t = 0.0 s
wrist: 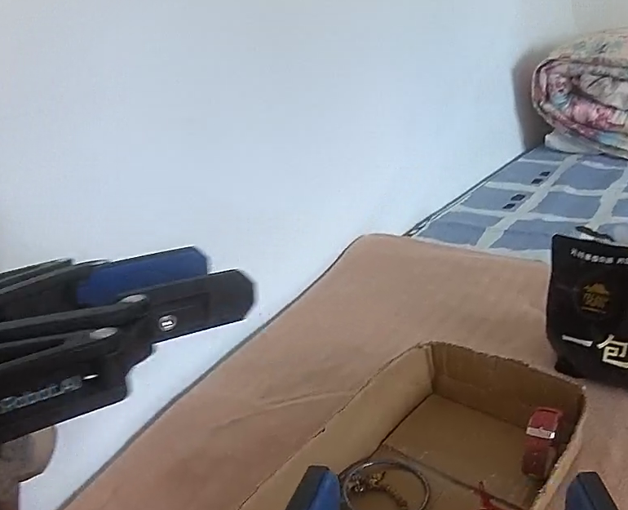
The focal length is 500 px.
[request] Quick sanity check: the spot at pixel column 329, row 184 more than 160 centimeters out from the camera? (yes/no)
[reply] no
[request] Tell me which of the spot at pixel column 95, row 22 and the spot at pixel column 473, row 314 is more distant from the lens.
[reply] the spot at pixel column 473, row 314
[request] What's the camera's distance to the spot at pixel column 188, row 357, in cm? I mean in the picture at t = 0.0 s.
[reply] 60.1 centimeters
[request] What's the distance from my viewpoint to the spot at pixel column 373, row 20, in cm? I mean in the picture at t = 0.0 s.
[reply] 74.4 centimeters
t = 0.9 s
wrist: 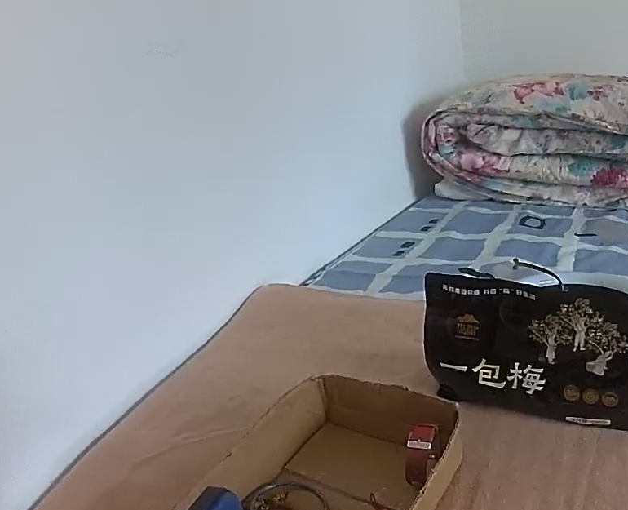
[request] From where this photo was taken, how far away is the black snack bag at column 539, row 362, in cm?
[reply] 44.3 centimeters
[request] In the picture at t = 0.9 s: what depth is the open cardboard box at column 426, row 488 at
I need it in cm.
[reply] 33.5 centimeters
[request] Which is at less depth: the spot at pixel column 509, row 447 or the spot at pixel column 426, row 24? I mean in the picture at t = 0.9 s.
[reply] the spot at pixel column 509, row 447
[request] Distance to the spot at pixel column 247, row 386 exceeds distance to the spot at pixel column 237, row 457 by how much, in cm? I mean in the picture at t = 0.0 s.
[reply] 9.6 centimeters
